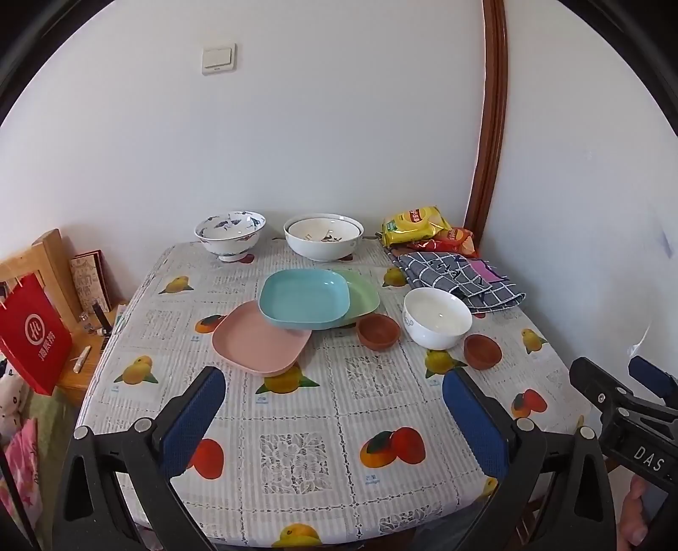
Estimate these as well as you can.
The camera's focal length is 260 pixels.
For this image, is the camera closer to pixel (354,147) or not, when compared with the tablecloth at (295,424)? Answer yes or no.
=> No.
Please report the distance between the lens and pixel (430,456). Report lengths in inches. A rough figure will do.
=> 10
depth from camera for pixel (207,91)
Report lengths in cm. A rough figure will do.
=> 46
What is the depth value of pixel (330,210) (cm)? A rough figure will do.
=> 72
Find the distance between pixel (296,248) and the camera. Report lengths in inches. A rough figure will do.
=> 23
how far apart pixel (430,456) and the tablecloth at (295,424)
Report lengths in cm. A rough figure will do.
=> 17
